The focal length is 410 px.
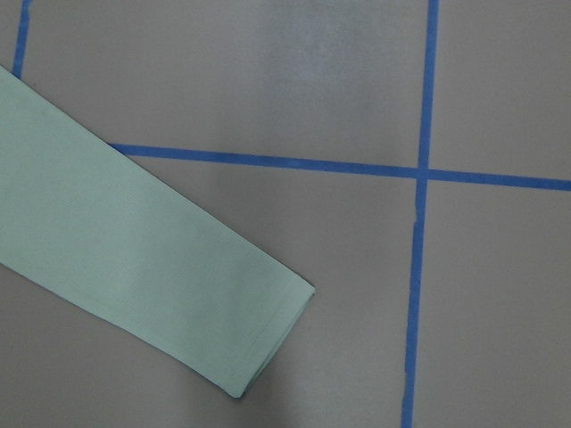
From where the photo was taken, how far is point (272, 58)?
1.303ft

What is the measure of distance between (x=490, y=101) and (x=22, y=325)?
1.606 feet

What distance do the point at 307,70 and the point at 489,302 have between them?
274 mm

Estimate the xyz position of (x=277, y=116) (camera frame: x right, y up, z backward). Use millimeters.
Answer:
(-8, 92, -393)

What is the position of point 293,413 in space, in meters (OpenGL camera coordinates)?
(0.006, -0.184, -0.378)

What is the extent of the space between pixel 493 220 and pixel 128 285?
1.133 feet

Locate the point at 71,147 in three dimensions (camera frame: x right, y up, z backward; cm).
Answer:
(-20.8, 6.3, -39.9)

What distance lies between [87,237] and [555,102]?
45.8 centimetres

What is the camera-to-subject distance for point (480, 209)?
38.1 cm

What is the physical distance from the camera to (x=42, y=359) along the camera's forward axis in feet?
1.273

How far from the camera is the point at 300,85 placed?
394 mm

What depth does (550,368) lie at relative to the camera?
0.372 m

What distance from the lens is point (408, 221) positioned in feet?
1.257

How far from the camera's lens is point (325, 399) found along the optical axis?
378 mm

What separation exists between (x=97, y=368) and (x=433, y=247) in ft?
1.092

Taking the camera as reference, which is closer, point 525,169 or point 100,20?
point 525,169

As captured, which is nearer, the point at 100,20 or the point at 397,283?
the point at 397,283

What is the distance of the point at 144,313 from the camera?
388mm

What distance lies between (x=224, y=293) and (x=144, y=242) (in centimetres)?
9.0

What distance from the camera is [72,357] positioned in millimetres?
388

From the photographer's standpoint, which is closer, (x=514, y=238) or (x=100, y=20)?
(x=514, y=238)
